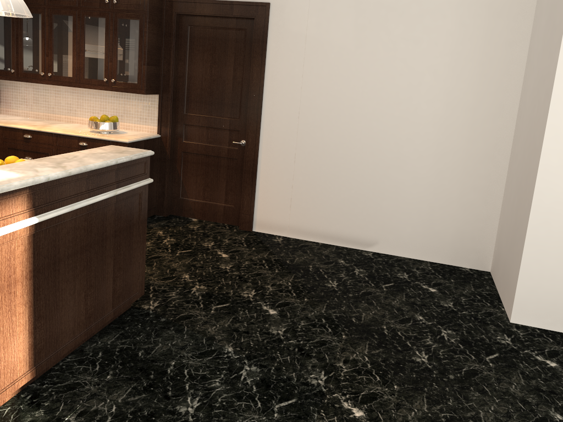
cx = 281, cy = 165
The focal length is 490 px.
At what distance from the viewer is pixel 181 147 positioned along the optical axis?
209 inches

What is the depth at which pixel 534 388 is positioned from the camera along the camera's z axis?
9.16 ft

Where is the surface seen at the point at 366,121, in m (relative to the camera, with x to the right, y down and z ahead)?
(0.82, -0.42, 4.66)

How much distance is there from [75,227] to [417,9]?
11.3 feet

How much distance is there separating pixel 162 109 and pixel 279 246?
76.6 inches

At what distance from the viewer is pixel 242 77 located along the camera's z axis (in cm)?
502

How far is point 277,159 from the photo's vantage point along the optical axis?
4965 millimetres

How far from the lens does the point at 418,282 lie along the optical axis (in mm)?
4179

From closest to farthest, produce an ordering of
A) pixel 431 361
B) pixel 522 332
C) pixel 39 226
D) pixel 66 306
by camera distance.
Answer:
pixel 39 226, pixel 66 306, pixel 431 361, pixel 522 332

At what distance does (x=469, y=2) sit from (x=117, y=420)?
4.09 m

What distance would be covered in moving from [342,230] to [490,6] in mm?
2464

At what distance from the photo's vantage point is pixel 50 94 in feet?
18.3

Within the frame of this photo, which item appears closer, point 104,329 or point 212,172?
point 104,329

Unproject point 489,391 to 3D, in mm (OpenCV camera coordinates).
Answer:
(1165, 1271, 2725)

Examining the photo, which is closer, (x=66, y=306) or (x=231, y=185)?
(x=66, y=306)

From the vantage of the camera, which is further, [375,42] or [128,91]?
[128,91]

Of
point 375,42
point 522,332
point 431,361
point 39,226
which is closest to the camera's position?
point 39,226

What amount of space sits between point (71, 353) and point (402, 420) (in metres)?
1.83

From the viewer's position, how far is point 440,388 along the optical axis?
8.90 ft

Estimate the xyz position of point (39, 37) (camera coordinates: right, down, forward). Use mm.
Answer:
(-2565, -1360, 5152)

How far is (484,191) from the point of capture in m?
4.47

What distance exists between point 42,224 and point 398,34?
344cm

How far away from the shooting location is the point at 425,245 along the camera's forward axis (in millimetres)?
4690
